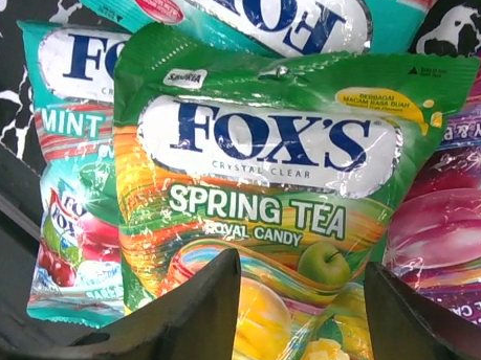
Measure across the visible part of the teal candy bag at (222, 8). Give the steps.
Physical span ≈ 13.8 cm
Edge pixels: (91, 8), (428, 8)
Span in the image = 428 - 91 = 337 px
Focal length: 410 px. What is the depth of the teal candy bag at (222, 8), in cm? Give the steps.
Depth = focal length · physical span / span in the image = 410 · 13.8 / 337 = 16.8 cm
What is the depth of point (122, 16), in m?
0.171
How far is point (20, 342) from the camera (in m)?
0.254
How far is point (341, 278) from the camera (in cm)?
14.8
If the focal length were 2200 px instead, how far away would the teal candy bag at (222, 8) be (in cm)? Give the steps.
Depth = focal length · physical span / span in the image = 2200 · 13.8 / 337 = 90.1 cm
